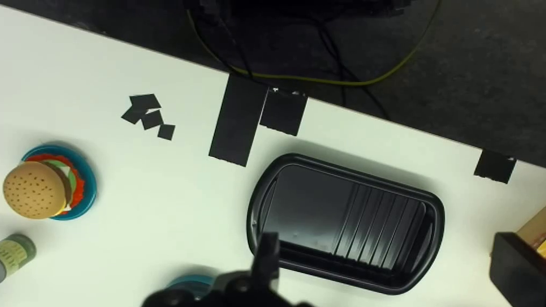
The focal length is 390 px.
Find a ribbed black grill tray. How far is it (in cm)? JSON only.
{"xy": [310, 205], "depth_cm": 53.1}
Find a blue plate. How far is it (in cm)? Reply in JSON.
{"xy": [90, 185], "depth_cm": 50.3}
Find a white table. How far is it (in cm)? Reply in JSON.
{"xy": [175, 183], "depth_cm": 51.8}
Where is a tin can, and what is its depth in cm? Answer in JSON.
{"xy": [6, 255], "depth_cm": 48.7}
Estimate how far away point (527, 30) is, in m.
1.237
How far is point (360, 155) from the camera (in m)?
0.518
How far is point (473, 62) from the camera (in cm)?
125.8
